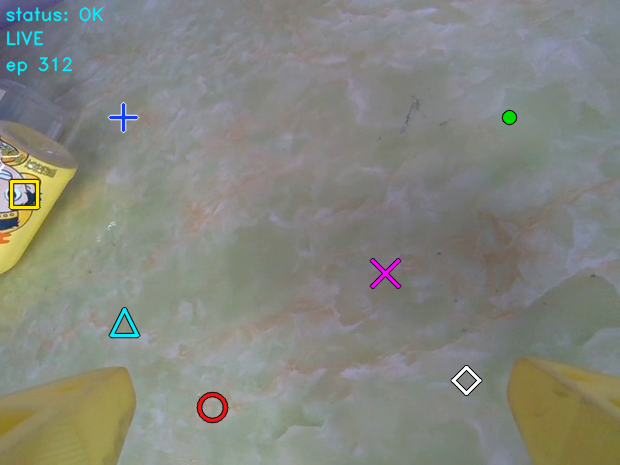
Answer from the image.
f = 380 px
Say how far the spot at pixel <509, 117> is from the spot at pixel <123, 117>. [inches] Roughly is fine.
13 in
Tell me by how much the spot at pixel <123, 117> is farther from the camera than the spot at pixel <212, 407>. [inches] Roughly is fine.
6 in
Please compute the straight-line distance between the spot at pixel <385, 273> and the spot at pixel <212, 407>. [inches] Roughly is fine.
5 in
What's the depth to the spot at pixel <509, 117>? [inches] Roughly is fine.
8 in
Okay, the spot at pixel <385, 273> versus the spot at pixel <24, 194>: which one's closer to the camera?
the spot at pixel <385, 273>
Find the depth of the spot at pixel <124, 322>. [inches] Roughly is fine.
11 in
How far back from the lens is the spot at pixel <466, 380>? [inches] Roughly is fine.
7 in
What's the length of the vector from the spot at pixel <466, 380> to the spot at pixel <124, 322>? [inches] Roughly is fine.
9 in
